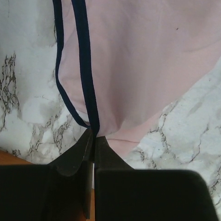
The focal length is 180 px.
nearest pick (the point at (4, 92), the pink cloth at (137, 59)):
the pink cloth at (137, 59)
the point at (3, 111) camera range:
206 mm
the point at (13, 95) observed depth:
197 mm
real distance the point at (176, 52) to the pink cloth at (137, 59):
35 mm
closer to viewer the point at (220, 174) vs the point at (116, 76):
the point at (116, 76)
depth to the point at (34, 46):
173 mm
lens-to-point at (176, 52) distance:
163 mm
